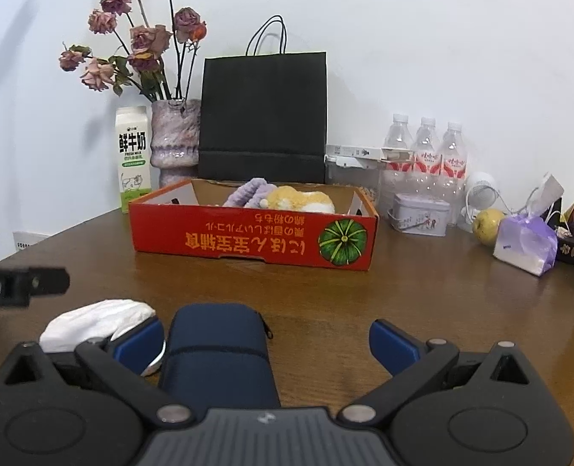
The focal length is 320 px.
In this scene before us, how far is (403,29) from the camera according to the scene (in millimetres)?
563

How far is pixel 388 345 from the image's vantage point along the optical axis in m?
0.113

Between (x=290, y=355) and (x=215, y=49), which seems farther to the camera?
(x=215, y=49)

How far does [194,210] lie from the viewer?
1.255 ft

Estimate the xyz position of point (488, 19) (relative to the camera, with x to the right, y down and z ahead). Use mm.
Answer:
(486, -510, 504)

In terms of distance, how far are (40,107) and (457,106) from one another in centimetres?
124.5

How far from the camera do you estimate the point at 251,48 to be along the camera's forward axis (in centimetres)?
63.7

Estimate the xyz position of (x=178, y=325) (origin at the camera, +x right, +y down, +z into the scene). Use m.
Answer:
(-0.079, 0.067, 0.214)

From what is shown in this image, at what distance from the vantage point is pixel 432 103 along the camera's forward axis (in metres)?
0.603

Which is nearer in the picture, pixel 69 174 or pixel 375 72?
pixel 375 72

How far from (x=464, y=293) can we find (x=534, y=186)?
508 mm

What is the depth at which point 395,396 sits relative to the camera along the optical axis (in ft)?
0.200

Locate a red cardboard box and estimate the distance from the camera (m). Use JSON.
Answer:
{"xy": [254, 240], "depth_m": 0.388}

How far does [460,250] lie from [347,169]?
0.838 feet

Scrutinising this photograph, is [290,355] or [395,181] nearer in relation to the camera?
[290,355]

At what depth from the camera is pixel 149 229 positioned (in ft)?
1.307

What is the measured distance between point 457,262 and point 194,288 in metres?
0.374

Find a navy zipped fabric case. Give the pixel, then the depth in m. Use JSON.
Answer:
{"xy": [218, 350], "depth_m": 0.188}

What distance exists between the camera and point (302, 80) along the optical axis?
1.762 feet
